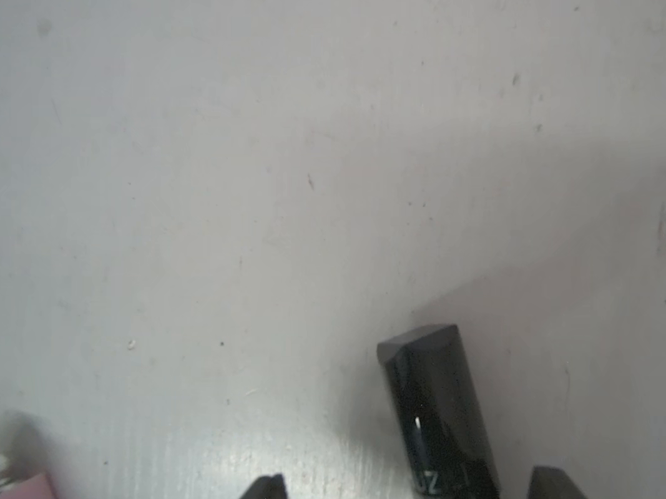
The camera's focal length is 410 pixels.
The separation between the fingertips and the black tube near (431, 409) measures 21 mm.
